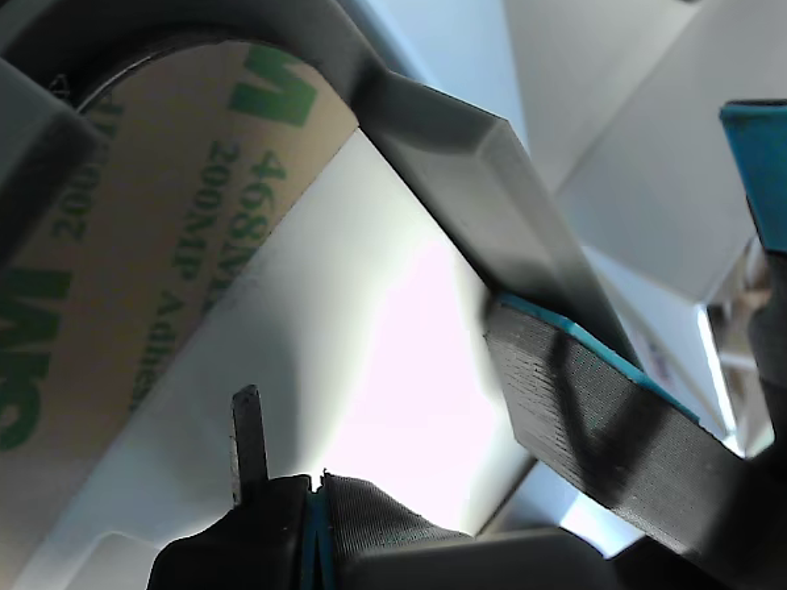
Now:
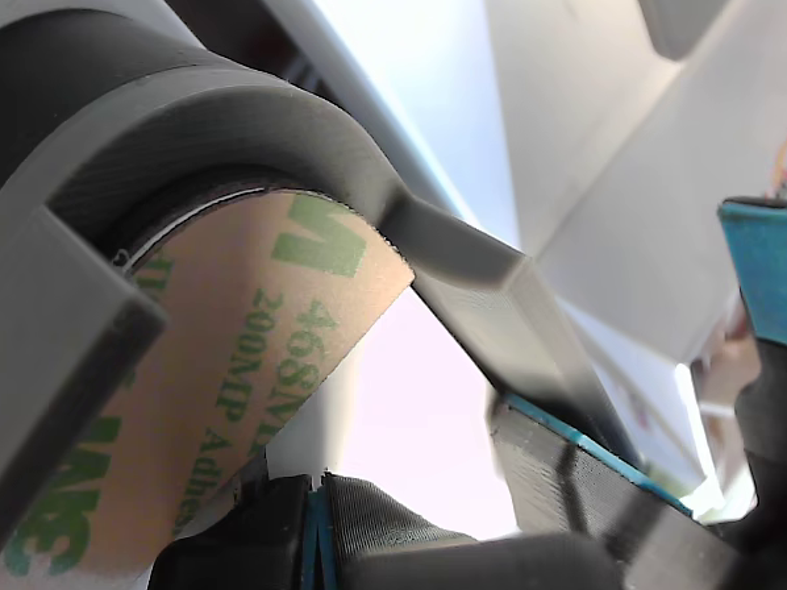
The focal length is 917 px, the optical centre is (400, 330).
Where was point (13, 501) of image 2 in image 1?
out of view
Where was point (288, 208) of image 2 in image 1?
[244, 57]
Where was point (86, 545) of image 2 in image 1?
[33, 418]
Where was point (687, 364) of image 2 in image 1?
[704, 304]
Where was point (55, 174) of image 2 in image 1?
[13, 26]
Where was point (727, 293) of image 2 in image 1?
[744, 232]
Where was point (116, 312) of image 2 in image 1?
[45, 127]
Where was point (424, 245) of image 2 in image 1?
[398, 114]
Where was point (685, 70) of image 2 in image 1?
[700, 13]
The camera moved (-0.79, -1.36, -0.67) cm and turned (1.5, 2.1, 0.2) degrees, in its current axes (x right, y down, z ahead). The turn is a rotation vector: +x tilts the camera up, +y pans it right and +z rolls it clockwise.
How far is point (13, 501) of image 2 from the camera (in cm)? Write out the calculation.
Match in image 1: out of view, so can't triangulate
Depth: about 7.3 cm
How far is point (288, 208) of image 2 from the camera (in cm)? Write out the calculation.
Match in image 1: (244, 57)
Lens distortion: too large to triangulate
Depth: about 10.2 cm
